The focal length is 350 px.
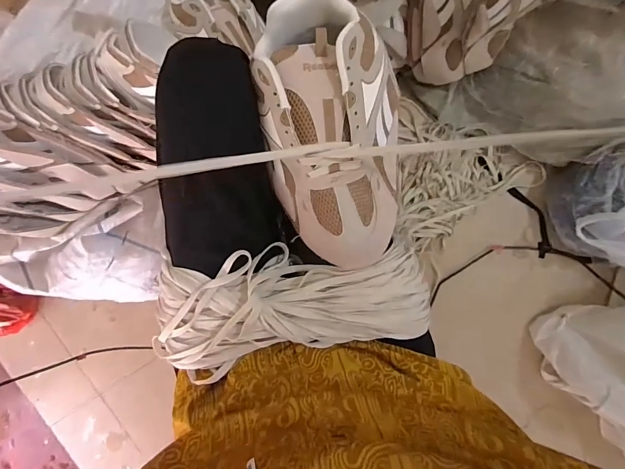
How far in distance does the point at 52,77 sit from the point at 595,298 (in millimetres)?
1054

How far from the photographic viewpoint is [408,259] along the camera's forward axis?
40.3 centimetres

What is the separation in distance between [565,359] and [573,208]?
288 millimetres

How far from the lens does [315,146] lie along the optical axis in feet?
1.102

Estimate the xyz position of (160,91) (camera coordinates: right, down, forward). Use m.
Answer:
(-0.143, -0.134, 0.321)

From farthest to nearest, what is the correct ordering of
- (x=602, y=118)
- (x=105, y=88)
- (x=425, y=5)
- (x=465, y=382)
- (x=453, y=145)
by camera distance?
1. (x=453, y=145)
2. (x=602, y=118)
3. (x=425, y=5)
4. (x=105, y=88)
5. (x=465, y=382)

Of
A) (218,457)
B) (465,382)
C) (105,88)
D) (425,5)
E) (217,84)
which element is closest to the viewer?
(218,457)

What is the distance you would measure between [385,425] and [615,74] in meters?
0.595

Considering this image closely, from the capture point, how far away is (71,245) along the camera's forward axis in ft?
1.874

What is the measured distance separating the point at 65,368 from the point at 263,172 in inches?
25.90

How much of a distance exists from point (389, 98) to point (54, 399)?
2.830 feet

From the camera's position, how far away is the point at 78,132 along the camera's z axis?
1.650ft

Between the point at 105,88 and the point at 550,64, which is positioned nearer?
the point at 105,88

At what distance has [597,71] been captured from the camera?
1.841ft

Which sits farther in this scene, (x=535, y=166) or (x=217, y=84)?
(x=535, y=166)

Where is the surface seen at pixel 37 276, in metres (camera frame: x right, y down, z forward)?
(-0.488, 0.075, 0.593)

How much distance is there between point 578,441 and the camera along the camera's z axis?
795 mm

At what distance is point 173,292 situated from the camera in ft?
1.175

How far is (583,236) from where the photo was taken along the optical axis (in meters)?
0.674

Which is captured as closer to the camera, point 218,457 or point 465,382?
point 218,457

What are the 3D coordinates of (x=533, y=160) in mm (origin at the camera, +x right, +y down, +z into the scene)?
(436, -147, 734)

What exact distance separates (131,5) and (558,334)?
0.993 metres

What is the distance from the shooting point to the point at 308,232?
0.368m
